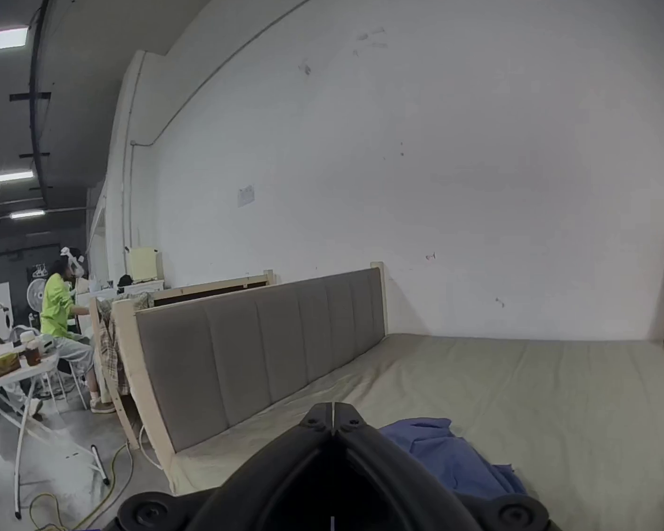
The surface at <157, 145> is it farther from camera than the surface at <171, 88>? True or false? True
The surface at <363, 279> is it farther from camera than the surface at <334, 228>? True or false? False
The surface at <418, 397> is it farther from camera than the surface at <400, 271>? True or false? False
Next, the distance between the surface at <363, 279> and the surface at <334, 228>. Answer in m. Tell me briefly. Roughly 0.48 metres in a straight line.
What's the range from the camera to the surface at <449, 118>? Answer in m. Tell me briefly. Roughly 1.13 metres.
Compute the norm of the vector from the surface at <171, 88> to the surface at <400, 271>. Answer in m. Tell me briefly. Looks like 3.74 metres.
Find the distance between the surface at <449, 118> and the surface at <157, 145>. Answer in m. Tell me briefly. Close to 4.10 metres.
